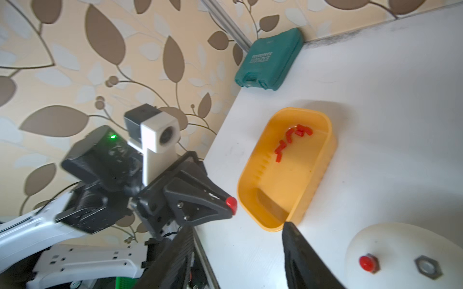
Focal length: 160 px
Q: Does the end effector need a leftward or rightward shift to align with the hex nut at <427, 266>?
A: Looks like right.
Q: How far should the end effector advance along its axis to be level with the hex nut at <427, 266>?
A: About 17 millimetres.
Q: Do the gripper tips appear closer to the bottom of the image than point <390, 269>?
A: No.
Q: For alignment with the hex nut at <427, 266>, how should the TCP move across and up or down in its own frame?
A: Go 162 millimetres right and 62 millimetres down.
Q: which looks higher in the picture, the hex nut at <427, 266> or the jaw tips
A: In the picture, the jaw tips appear higher than the hex nut at <427, 266>.
